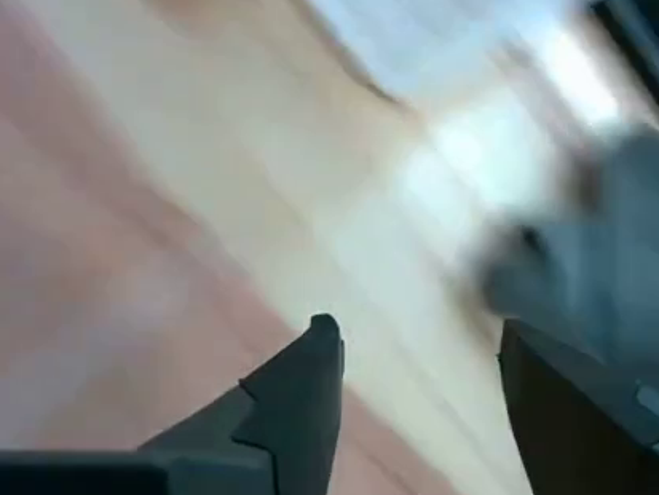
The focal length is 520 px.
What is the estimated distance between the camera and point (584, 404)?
0.219 ft

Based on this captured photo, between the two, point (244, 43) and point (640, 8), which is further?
point (640, 8)

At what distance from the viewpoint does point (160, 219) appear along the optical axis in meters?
0.194

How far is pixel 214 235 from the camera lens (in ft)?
0.660

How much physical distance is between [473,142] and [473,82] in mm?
44

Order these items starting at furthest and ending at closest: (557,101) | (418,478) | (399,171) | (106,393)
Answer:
(557,101) > (399,171) > (418,478) > (106,393)

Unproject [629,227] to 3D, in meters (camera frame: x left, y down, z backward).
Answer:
(-0.165, -0.011, -0.269)

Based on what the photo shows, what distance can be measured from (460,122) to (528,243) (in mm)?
79

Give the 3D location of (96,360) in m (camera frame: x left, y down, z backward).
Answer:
(0.072, 0.035, -0.170)

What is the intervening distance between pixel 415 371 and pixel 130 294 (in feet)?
0.379

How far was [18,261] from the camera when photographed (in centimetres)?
17.1

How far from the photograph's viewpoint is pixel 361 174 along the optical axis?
24.2cm

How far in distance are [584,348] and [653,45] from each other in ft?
0.982

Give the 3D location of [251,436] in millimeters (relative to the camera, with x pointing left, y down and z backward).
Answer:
(9, 22, -62)

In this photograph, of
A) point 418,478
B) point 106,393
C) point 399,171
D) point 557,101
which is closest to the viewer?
point 106,393

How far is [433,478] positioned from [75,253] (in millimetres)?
156

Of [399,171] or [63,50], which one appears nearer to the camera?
[63,50]

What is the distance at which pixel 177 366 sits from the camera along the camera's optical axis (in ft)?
0.589

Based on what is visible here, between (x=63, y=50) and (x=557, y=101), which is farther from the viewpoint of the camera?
(x=557, y=101)

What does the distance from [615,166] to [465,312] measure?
14.0 centimetres

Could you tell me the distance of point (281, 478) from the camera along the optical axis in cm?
6.3

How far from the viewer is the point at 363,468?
194 millimetres

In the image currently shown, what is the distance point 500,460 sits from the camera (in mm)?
222
